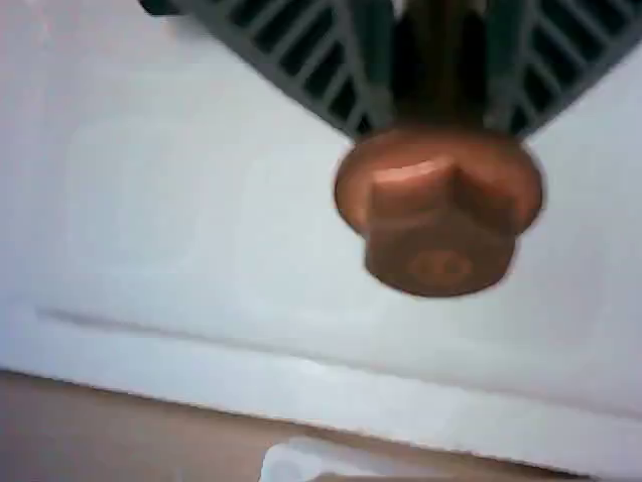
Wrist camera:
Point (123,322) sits 270 millimeters from the camera.
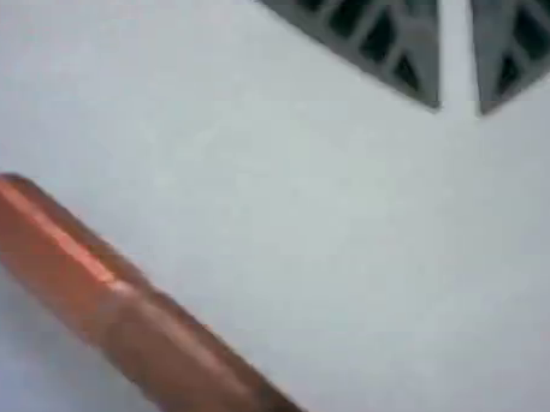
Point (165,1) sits 153 millimeters from the camera.
